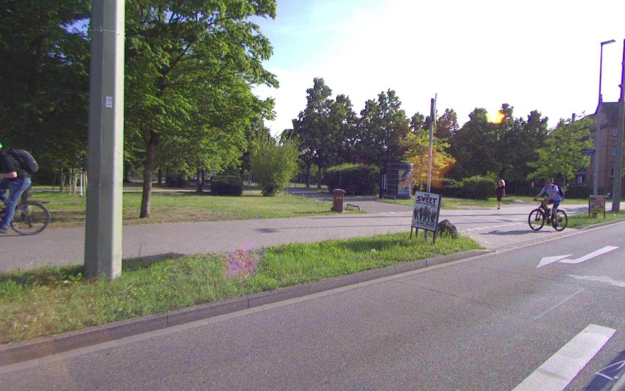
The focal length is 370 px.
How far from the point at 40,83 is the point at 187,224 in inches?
196

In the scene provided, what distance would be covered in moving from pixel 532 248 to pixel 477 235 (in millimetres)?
1784

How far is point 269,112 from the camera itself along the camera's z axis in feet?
41.9

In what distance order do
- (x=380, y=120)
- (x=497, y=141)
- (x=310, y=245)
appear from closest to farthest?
1. (x=310, y=245)
2. (x=380, y=120)
3. (x=497, y=141)

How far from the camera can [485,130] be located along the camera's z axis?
169 feet

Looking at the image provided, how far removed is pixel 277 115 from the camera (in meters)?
13.4

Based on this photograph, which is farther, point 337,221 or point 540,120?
point 540,120

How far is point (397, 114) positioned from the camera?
162 ft

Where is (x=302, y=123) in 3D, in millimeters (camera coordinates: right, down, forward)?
(-1290, -8954, 48117)

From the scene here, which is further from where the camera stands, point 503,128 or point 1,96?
point 503,128

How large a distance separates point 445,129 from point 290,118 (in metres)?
22.4

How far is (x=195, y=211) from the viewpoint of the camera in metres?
13.4

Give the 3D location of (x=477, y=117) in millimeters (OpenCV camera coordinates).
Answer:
(23924, -10953, 54623)

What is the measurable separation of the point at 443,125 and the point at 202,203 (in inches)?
1761

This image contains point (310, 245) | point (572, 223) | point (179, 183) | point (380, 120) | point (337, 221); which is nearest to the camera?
point (310, 245)

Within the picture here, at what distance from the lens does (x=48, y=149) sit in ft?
29.7

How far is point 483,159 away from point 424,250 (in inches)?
2124

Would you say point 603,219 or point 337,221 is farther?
point 603,219

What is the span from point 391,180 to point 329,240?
67.7 ft

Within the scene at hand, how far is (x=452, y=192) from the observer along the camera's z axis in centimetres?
3973

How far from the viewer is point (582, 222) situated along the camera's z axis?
16.0 metres

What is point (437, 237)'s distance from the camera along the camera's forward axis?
30.1ft

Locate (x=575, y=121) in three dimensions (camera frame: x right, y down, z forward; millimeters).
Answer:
(26001, -7048, 37286)
